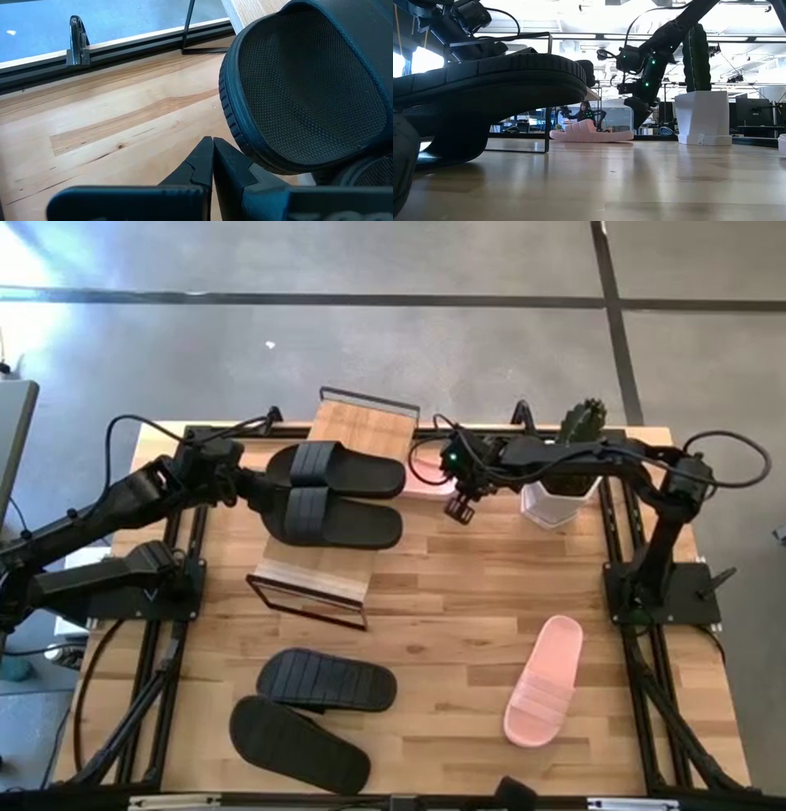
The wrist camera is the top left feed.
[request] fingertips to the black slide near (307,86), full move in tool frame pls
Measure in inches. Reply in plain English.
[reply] Go 2 inches right, 1 inch up and 0 inches forward.
